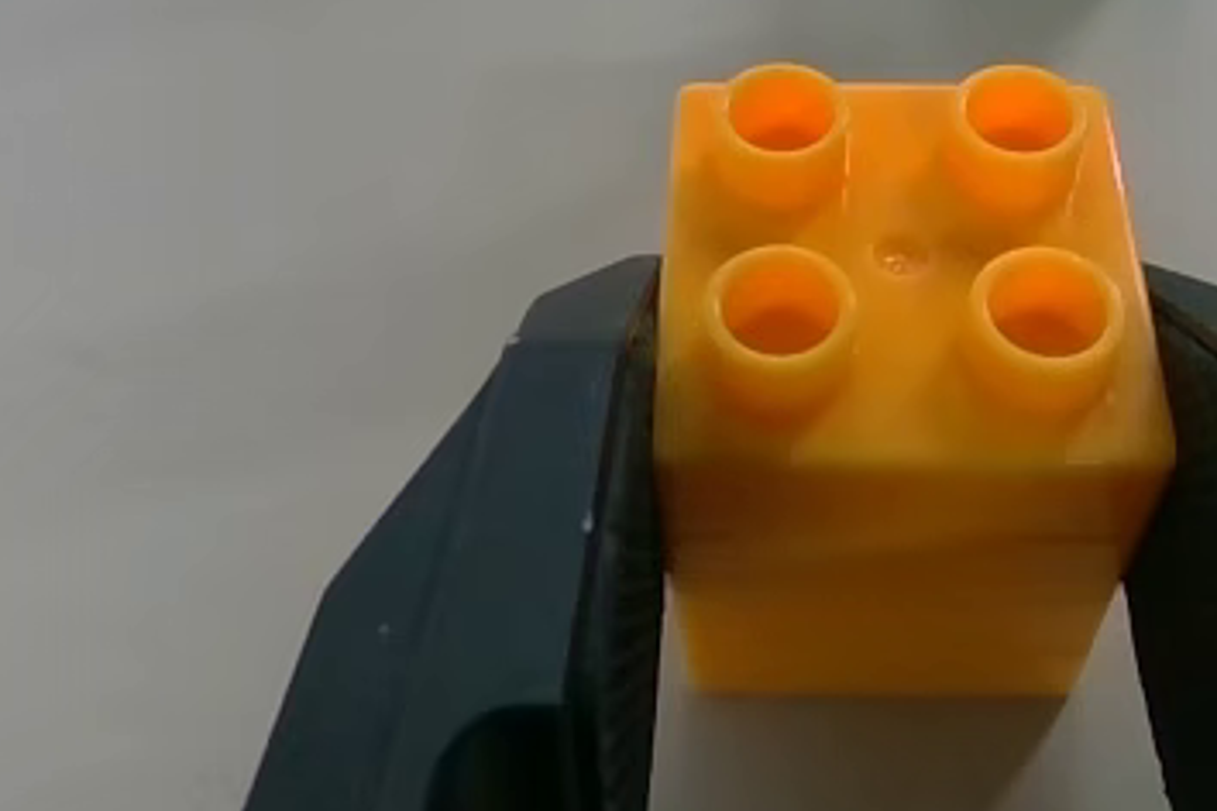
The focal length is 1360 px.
Any idea how wide the yellow cube is?
=> Around 3.0 centimetres.
Need to know how long the yellow cube is before moving on.
=> Around 4.5 centimetres.
Tell me the distance from the viewpoint to the yellow cube.
=> Around 7.9 centimetres.
